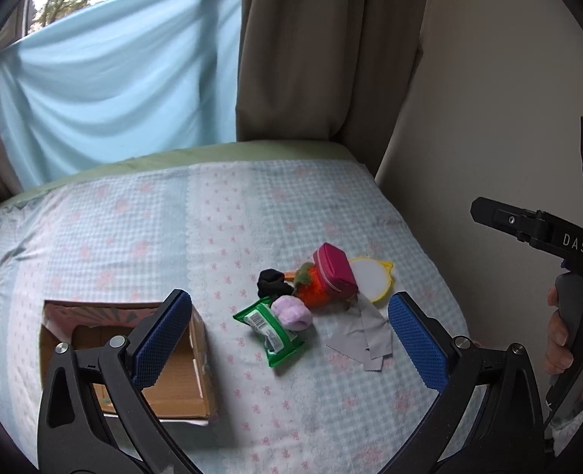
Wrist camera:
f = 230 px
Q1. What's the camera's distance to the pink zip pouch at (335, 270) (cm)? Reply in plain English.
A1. The range from the camera to the pink zip pouch at (335, 270) is 38.9 cm.

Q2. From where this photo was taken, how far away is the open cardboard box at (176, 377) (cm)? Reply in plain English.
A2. The distance from the camera to the open cardboard box at (176, 377) is 30.3 cm.

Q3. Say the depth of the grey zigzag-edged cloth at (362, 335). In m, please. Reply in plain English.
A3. Seen from the camera, the grey zigzag-edged cloth at (362, 335) lies at a depth of 0.386 m.

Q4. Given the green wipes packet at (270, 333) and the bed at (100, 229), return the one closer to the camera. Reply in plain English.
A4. From the camera's viewpoint, the closer of the green wipes packet at (270, 333) and the bed at (100, 229) is the green wipes packet.

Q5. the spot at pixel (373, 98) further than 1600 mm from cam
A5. No

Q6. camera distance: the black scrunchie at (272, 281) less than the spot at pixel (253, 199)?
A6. Yes

